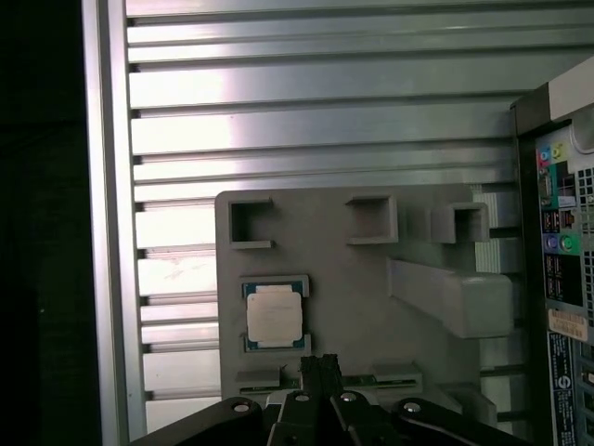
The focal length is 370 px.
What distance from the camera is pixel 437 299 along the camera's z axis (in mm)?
204

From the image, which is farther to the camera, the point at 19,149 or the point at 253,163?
the point at 19,149

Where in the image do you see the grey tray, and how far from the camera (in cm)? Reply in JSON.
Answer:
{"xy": [362, 297], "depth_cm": 30.6}

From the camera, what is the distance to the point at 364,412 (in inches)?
4.10

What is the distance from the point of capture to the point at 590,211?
25.0 centimetres

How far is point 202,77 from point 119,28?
0.275 ft

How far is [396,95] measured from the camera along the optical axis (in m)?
0.316

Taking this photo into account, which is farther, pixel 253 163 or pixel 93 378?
pixel 93 378

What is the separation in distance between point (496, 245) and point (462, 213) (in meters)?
0.058

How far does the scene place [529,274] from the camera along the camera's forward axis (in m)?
0.300

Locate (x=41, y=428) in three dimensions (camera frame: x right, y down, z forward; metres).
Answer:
(-0.781, 0.616, 1.117)

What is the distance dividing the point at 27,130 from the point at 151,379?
1143 mm

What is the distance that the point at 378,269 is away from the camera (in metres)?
0.307

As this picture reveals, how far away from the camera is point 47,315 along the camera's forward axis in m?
1.116

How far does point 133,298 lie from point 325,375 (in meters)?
0.223

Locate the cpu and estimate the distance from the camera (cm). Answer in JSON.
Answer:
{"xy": [276, 315], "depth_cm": 28.9}

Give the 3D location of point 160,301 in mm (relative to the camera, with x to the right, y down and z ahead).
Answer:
(-115, 62, 311)

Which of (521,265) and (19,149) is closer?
(521,265)

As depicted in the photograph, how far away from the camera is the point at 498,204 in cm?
31.7
